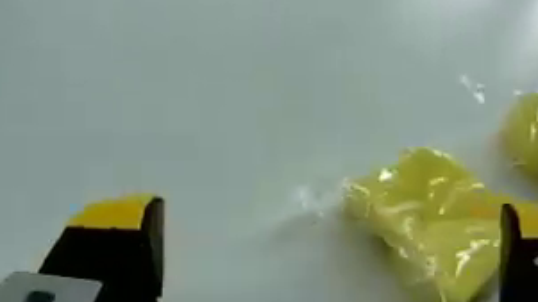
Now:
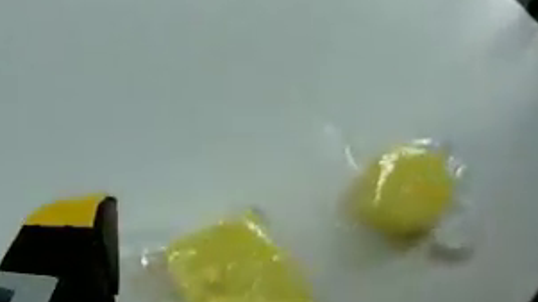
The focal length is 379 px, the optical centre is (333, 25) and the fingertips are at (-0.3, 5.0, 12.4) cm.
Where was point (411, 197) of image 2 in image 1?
out of view
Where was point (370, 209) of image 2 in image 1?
[529, 146]
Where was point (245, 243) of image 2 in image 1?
[443, 170]
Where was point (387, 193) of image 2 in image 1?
out of view
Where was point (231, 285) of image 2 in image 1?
[441, 212]
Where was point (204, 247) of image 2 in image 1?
[401, 178]
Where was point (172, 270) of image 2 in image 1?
[372, 205]
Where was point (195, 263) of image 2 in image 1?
[394, 196]
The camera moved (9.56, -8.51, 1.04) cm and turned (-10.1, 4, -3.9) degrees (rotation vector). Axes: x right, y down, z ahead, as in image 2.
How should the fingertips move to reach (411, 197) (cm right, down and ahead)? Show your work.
In image 1: out of view, so can't triangulate
Estimated depth ≈ 27.4 cm
Right of the camera ≈ 6.2 cm
Down from the camera ≈ 13.7 cm
From the fingertips = (right, down, depth) - fingertips = (6.2, 13.7, 27.4) - (-0.3, 5.0, 12.4) = (6.5, 8.7, 15.0) cm
Is that point where the fingertips would close? no
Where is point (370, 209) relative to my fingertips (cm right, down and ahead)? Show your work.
In image 1: (529, 146)
Lens distortion: large, but it has little effect on this depth
Corrected for the turn = (529, 146) rotated by (10.1, -4, 3.9) degrees = (484, 84)
Shift in y = 84 - 209 = -125 px
Pixels from centre = 84 - 25 = 59 px
Depth = (focal length · move down - pixels from centre · move ahead) / shift = (379 · (-8.51) - 59 · 1.04) / (-125) = (-3225.29 - 61.36) / (-125) = -3286.65 / (-125) = 26.3 cm
Right of the camera ≈ 2.8 cm
Down from the camera ≈ 14.1 cm
From the fingertips = (right, down, depth) - fingertips = (2.8, 14.1, 26.3) - (-0.3, 5.0, 12.4) = (3.1, 9.1, 13.9) cm
Is that point where the fingertips would close? no
